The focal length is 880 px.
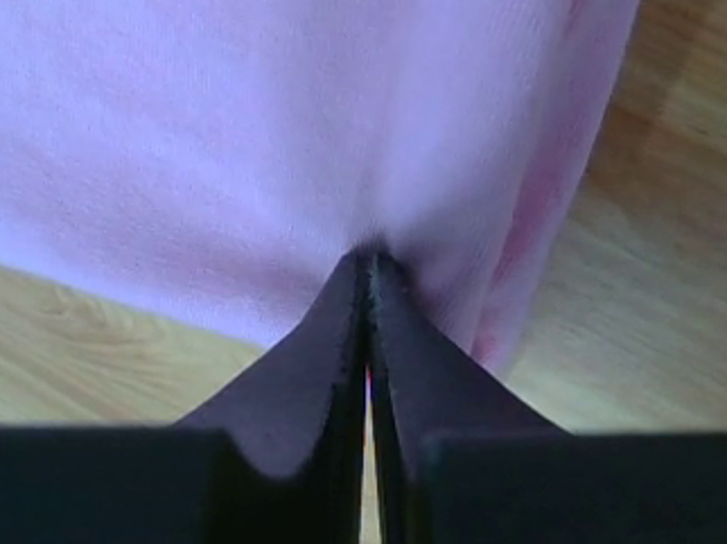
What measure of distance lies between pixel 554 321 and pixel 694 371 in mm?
23

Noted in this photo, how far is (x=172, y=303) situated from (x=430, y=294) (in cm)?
5.6

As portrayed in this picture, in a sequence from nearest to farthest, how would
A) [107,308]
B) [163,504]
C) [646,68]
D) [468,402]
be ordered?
[163,504] < [468,402] < [646,68] < [107,308]

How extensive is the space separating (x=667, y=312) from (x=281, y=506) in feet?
0.331

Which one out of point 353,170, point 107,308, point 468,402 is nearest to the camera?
point 468,402

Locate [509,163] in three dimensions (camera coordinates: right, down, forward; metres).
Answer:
(0.020, -0.015, 0.119)

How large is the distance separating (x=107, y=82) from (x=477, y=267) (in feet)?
0.217

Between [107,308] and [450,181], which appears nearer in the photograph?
[450,181]

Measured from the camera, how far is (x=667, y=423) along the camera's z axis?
149 millimetres

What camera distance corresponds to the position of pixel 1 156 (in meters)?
0.160

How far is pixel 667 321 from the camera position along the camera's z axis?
0.135 meters

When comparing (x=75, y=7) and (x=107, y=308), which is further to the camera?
(x=107, y=308)

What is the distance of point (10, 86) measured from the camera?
0.488 ft

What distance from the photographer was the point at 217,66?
130 millimetres

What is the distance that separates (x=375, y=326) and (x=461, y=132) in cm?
2.9

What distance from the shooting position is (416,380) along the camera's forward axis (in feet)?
0.305

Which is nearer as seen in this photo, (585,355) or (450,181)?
(450,181)

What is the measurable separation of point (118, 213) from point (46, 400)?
3.97 inches

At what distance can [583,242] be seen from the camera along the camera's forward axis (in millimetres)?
132

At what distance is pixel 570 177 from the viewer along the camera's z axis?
0.123m

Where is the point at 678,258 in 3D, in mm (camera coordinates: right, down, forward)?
(46, -2, 127)

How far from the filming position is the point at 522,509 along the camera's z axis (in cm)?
3.3

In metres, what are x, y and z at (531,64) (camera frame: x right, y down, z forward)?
(0.021, -0.026, 0.109)
